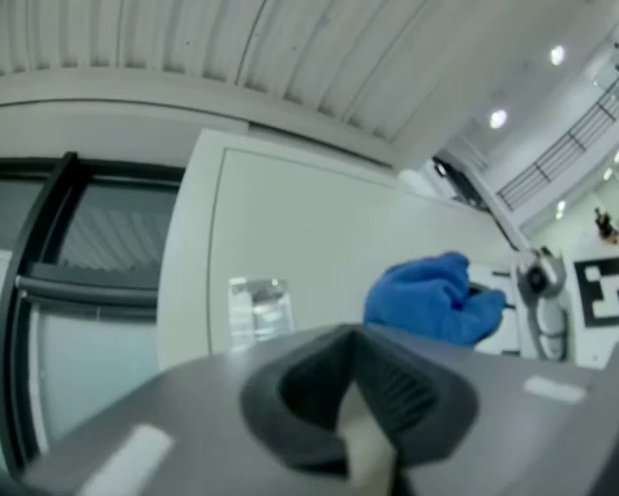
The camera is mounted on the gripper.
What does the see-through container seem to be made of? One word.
Plastic
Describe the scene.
A wide-angle, tilted view shows a bright indoor space with a large white surface holding a crumpled blue cloth and a clear plastic container. Black-framed glass panels are on the left, and a white and grey robot arm and a black-and-white marker are on the right. Part of a dark gripper fills the bottom of the view.
Along the camera's optical axis, how much farther is the spot at pixel 499,106 than the spot at pixel 471,221?
2409mm.
Need the closer of the spot at pixel 375,65 and the spot at pixel 378,122 to the camera.
The spot at pixel 375,65.
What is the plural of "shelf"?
shelves
When you look at this photo, can you tell me which of the two, the spot at pixel 275,102 or the cloth seen at 433,298, is positioned farther away from the camera that took it?
The spot at pixel 275,102.
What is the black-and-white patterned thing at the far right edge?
a square printed marker
